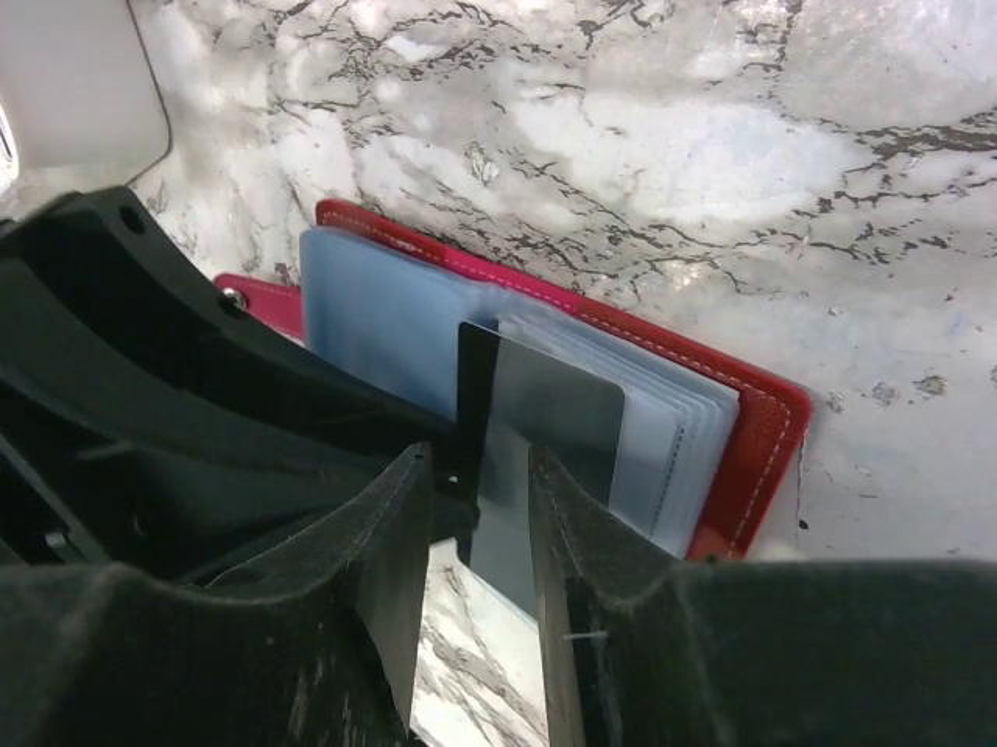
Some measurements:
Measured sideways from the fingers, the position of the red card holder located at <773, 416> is 62 mm right.
